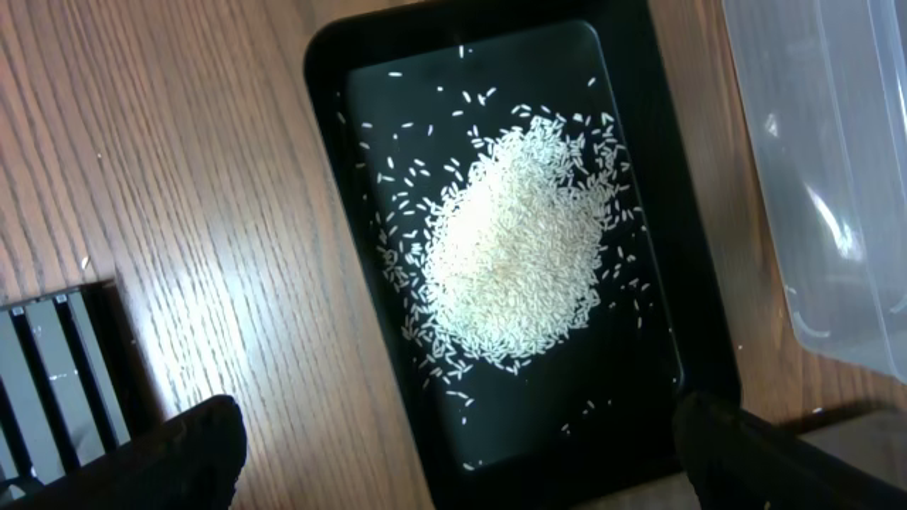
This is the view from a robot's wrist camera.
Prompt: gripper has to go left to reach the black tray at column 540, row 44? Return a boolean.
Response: False

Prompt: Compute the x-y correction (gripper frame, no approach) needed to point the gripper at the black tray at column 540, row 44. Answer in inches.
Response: Right 2.0 in and up 2.6 in.

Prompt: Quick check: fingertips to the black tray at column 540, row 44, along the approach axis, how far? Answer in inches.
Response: 9.2 in.

